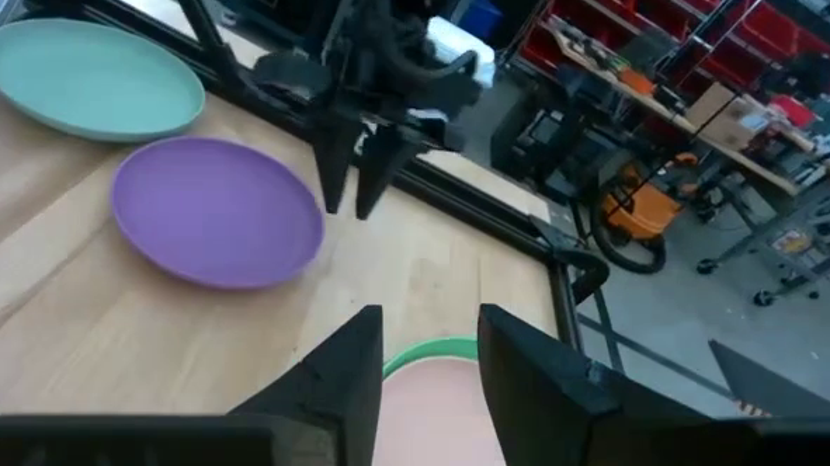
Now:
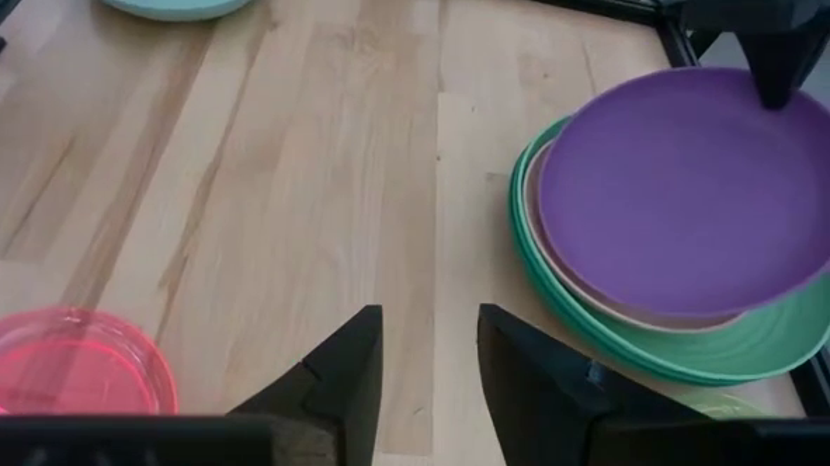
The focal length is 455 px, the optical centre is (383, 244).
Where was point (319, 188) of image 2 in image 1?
[143, 354]
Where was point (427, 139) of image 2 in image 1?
[292, 324]
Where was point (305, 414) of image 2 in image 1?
on the gripper
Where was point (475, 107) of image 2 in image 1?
[355, 300]
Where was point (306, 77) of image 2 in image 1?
[188, 226]
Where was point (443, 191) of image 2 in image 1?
hidden
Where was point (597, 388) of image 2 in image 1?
on the gripper
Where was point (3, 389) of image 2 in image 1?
out of view
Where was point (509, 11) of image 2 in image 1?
[418, 215]
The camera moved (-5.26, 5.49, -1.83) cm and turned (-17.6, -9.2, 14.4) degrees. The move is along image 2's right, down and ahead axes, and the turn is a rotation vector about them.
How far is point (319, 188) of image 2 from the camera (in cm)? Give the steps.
Same point in image 1: (143, 354)
Lens distortion: small
Without the rotation = (143, 354) rotated by (17.6, 9.2, -14.4) degrees = (251, 253)
Parallax in x = 251 - 319 = -68 px
Pixels from centre = 251 - 383 = -132 px
Depth = (focal length × move right - pixels from centre × move ahead) / parallax = (455 × (-5.26) - (-132) × (-1.83)) / (-68) = (-2393.3 - 241.56) / (-68) = -2634.86 / (-68) = 38.7 cm
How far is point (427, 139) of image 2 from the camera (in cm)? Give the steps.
Same point in image 1: (292, 324)
Lens distortion: small
Without the rotation = (292, 324) rotated by (17.6, 9.2, -14.4) degrees = (371, 195)
Parallax in x = 371 - 427 = -56 px
Pixels from centre = 371 - 383 = -12 px
Depth = (focal length × move right - pixels from centre × move ahead) / parallax = (455 × (-5.26) - (-12) × (-1.83)) / (-56) = (-2393.3 - 21.96) / (-56) = -2415.26 / (-56) = 43.1 cm
